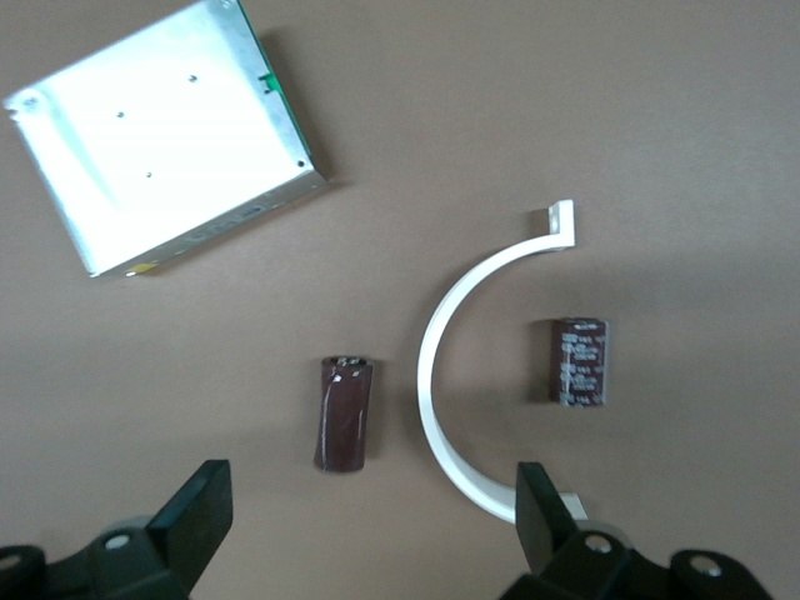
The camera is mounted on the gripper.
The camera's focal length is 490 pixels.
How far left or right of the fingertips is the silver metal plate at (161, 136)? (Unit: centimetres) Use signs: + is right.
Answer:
-11.3
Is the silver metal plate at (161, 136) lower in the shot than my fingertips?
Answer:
no
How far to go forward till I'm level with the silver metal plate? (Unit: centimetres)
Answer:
9.3
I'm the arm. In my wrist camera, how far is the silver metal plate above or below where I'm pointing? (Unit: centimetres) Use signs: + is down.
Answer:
-14.0
